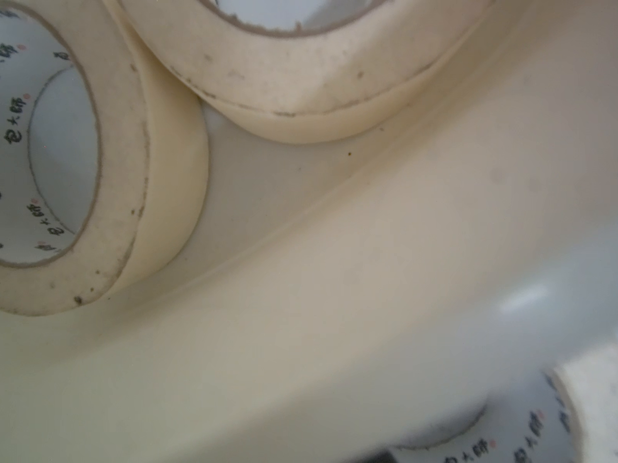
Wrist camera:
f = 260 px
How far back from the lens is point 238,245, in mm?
roughly 103 millimeters

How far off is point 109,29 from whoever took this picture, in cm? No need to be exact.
roughly 7 centimeters

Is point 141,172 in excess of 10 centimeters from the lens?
no

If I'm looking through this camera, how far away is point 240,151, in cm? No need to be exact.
roughly 10 centimeters

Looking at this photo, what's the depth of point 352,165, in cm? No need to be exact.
roughly 10 centimeters

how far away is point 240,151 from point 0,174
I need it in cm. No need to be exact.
roughly 11 centimeters

